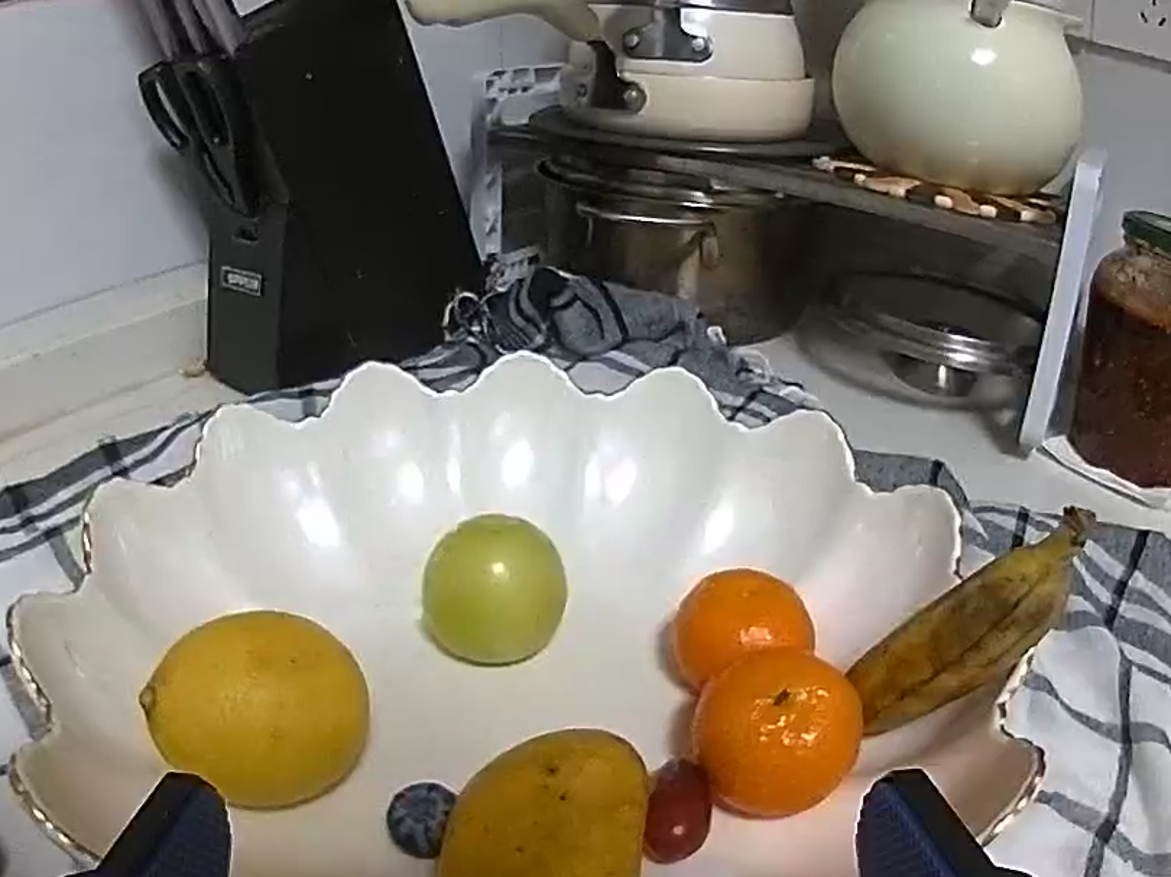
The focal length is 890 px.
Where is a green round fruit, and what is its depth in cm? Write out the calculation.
Pixel: (493, 587)
Endpoints: (478, 667), (508, 516)
Size in pixels = √((508 − 478)² + (667 − 516)²) = 154 px
True size ≈ 5.0 cm
Depth = focal length × true size / size in pixels = 890 × 5.0 / 154 = 28.9 cm
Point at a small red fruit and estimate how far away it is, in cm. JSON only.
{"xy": [680, 809], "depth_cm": 22.4}
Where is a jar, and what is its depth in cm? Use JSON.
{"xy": [1161, 348], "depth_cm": 38.3}
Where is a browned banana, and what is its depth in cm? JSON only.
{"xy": [963, 640], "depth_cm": 20.3}
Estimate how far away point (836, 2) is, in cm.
56.3
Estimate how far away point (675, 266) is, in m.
0.532
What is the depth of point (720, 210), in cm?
51.3
